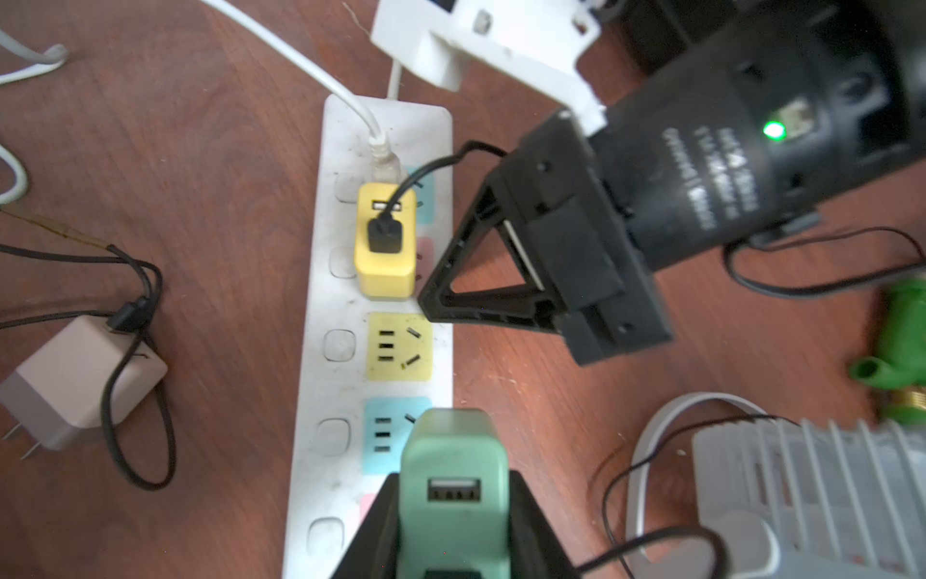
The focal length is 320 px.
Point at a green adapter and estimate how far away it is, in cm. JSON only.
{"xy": [455, 457], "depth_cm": 7.3}
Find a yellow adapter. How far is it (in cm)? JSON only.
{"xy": [384, 270], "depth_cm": 13.9}
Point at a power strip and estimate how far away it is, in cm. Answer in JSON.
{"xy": [361, 391], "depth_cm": 16.2}
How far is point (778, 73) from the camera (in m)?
0.08
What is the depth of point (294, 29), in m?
0.23
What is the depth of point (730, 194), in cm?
8.9
